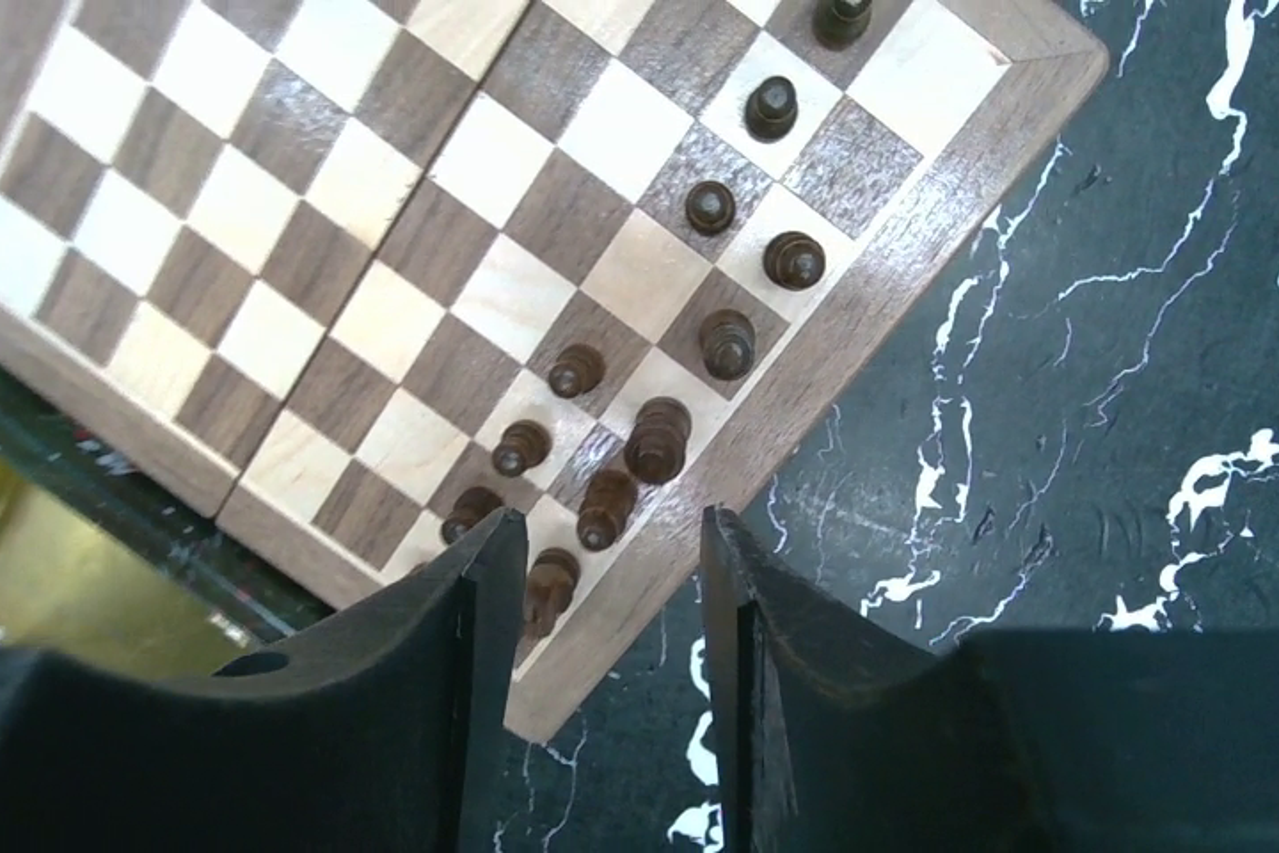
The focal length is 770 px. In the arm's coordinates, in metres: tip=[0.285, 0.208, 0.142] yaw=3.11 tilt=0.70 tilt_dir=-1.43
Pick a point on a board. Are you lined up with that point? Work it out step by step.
Board: at (540, 256)
Where the gripper would land if it went straight down: (646, 462)
Error right in the image ~ -0.039 m
Error up in the image ~ 0.055 m
Image right, in the arm's axes = (cos(yaw), sin(yaw)) = (cos(3.11), sin(3.11)) = (-1.000, 0.032)
Image up, in the arm's axes = (-sin(yaw), cos(yaw)) = (-0.032, -1.000)
Move = error right * image right + error up * image up = -0.039 * (-1.000, 0.032) + 0.055 * (-0.032, -1.000) = (0.037, -0.056) m
Target = tip + move = (0.285, 0.208) + (0.037, -0.056) = (0.322, 0.152) m
Distance to move = sqrt(0.037**2 + (-0.056)**2) = 0.067 m
Lined up (within 0.02 m)? 0.067 >= 0.02, so no
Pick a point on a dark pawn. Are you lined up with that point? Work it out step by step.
Dark pawn: at (771, 102)
Where the gripper would land if it went straight down: (646, 462)
Error right in the image ~ 0.030 m
Error up in the image ~ 0.092 m
Image right, in the arm's axes = (cos(yaw), sin(yaw)) = (cos(3.11), sin(3.11)) = (-1.000, 0.032)
Image up, in the arm's axes = (-sin(yaw), cos(yaw)) = (-0.032, -1.000)
Move = error right * image right + error up * image up = 0.030 * (-1.000, 0.032) + 0.092 * (-0.032, -1.000) = (-0.033, -0.091) m
Target = tip + move = (0.285, 0.208) + (-0.033, -0.091) = (0.252, 0.117) m
Distance to move = sqrt((-0.033)**2 + (-0.091)**2) = 0.097 m
Lined up (within 0.02 m)? 0.097 >= 0.02, so no
